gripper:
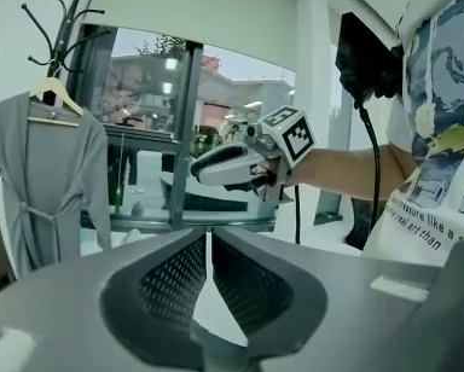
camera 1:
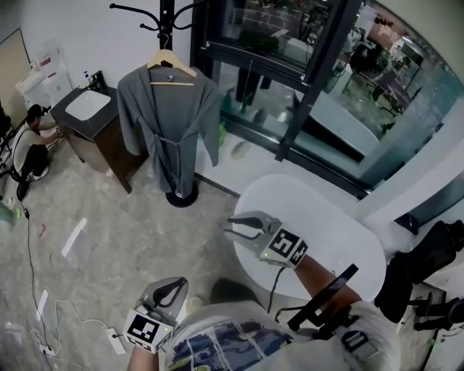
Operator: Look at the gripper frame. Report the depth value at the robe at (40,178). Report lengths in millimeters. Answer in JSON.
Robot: {"estimate_mm": 440}
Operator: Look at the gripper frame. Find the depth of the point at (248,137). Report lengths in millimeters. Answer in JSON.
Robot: {"estimate_mm": 318}
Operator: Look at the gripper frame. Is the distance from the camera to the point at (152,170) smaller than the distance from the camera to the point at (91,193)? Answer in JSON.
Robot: {"estimate": false}
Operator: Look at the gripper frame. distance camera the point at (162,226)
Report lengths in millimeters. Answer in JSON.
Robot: {"estimate_mm": 1167}
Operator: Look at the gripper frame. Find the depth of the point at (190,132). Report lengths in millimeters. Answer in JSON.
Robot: {"estimate_mm": 1052}
